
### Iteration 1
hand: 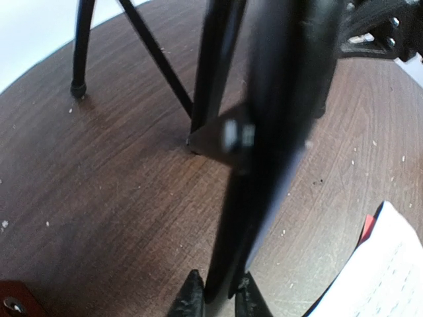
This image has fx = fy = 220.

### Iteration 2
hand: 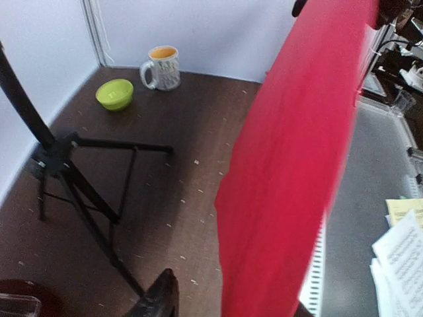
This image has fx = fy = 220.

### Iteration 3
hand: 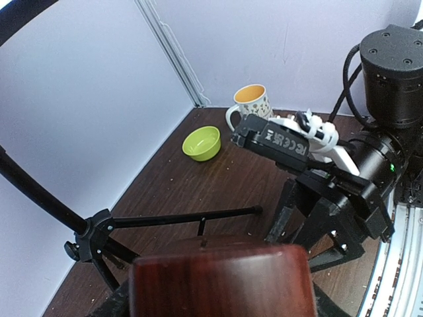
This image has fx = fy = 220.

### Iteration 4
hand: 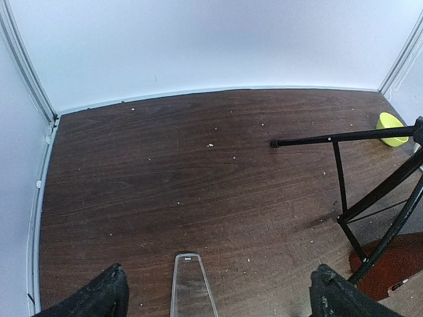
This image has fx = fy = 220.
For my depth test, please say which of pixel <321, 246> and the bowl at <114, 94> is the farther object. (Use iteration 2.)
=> the bowl at <114, 94>
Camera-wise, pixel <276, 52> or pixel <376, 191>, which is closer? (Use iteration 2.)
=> pixel <376, 191>
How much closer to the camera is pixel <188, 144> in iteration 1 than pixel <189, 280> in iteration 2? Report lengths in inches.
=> 6.7 inches
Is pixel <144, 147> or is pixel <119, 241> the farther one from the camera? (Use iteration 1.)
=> pixel <144, 147>
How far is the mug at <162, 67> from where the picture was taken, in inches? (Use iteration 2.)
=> 23.4 inches
